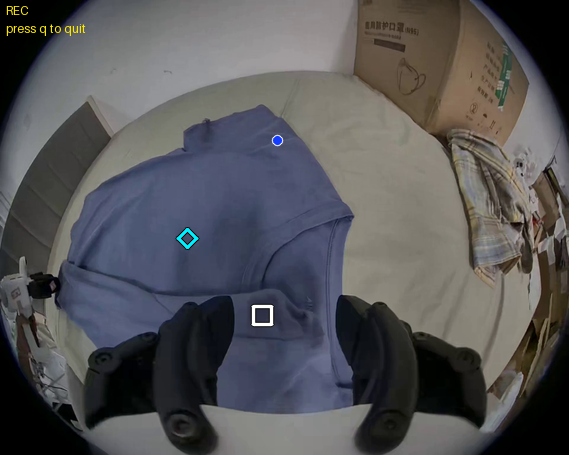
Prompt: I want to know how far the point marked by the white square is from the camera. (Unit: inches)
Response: Approximately 6.8in.

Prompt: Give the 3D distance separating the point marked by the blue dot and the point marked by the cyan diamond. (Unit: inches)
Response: Approximately 7.8in.

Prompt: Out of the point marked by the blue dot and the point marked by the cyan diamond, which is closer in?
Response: The point marked by the cyan diamond.

